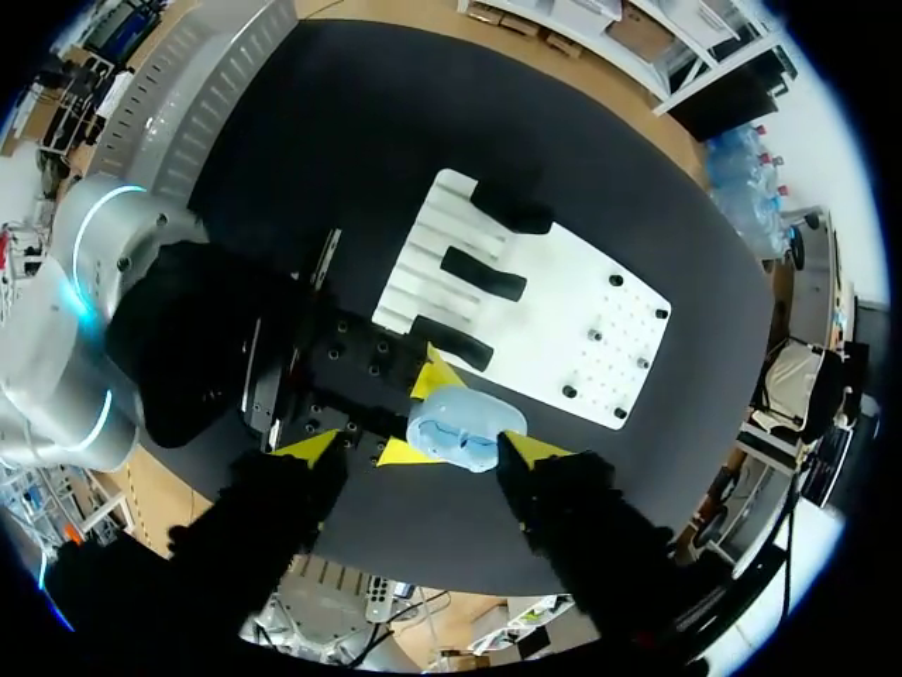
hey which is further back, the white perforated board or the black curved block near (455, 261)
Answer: The white perforated board, I'd say.
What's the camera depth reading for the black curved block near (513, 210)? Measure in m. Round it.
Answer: The camera is 0.22 meters from the black curved block near (513, 210).
